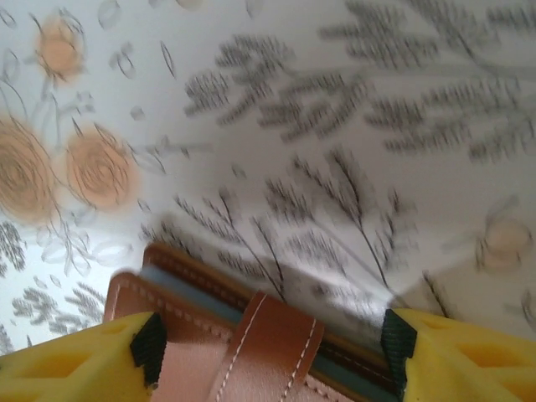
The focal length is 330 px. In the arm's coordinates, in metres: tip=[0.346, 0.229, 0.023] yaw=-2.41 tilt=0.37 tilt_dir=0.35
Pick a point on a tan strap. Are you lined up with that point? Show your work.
Tan strap: at (276, 339)
Going straight down, the gripper lands at: (274, 325)
Gap right in the picture ≈ 0.003 m
Gap up in the picture ≈ 0.002 m
Picture right, in the arm's axes = (cos(yaw), sin(yaw)) = (cos(-2.41), sin(-2.41)) = (-0.744, -0.668)
Picture up, in the arm's axes = (-sin(yaw), cos(yaw)) = (0.668, -0.744)
Move = gap right × picture right + gap up × picture up = 0.003 × (-0.744, -0.668) + 0.002 × (0.668, -0.744) = (-0.001, -0.003) m
Target = tip + move = (0.346, 0.229) + (-0.001, -0.003) = (0.345, 0.226) m
Distance to move = √((-0.001)² + (-0.003)²) = 0.003 m
Lined up (within 0.02 m)? 0.003 < 0.02, so yes
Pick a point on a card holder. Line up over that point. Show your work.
Card holder: at (240, 345)
Going straight down, the gripper lands at: (274, 325)
Gap right in the picture ≈ -0.006 m
Gap up in the picture ≈ 0.000 m
Picture right, in the arm's axes = (cos(yaw), sin(yaw)) = (cos(-2.41), sin(-2.41)) = (-0.744, -0.668)
Picture up, in the arm's axes = (-sin(yaw), cos(yaw)) = (0.668, -0.744)
Move = gap right × picture right + gap up × picture up = -0.006 × (-0.744, -0.668) + 0.000 × (0.668, -0.744) = (0.004, 0.004) m
Target = tip + move = (0.346, 0.229) + (0.004, 0.004) = (0.350, 0.233) m
Distance to move = √(0.004² + 0.004²) = 0.006 m
Lined up before the move (within 0.02 m)? 0.006 < 0.02, so yes
